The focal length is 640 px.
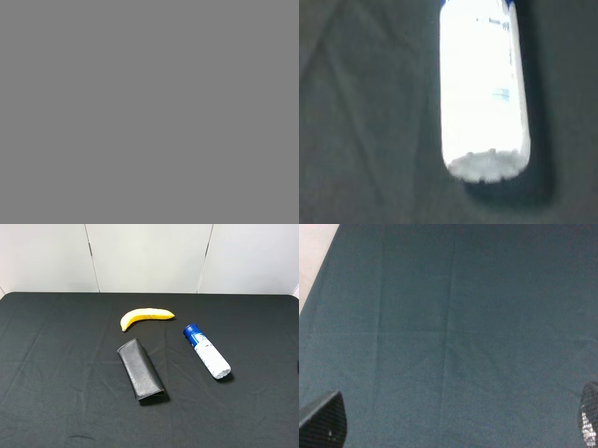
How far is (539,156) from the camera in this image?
395 mm

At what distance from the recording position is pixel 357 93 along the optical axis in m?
0.427

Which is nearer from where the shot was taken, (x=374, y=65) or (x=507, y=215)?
(x=507, y=215)

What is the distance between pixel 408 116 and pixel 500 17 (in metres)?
0.088

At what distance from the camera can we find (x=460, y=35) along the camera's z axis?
38.3 centimetres

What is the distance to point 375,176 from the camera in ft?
1.306

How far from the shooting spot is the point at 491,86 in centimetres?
36.3

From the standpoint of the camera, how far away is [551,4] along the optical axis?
0.447 meters

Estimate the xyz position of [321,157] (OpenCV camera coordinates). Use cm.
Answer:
(-8.0, 2.9, 40.7)

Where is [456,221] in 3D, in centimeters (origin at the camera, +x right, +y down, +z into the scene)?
(0.5, 6.5, 38.1)

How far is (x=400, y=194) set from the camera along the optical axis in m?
0.392

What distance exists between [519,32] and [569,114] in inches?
2.78

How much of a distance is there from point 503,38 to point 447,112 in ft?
0.186

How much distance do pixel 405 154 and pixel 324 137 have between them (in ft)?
0.177

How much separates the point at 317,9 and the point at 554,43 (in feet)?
0.558

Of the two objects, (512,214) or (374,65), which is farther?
(374,65)

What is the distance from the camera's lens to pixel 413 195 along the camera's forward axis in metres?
0.391

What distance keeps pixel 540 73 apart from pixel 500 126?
0.083 metres

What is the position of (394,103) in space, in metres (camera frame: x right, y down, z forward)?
(-0.035, -0.006, 0.422)

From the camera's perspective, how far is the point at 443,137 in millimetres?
371
